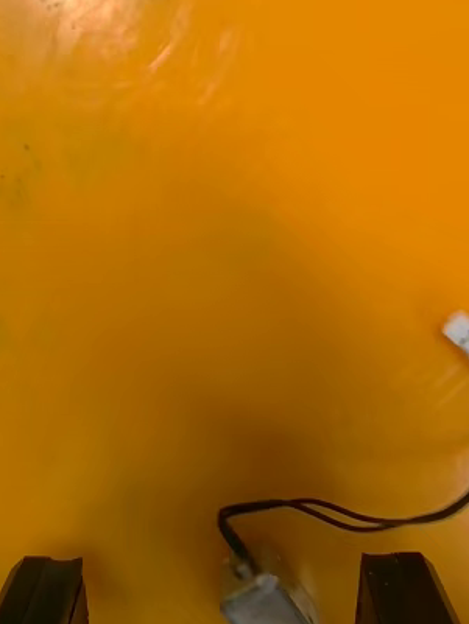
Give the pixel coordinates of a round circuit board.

I don't see a round circuit board.

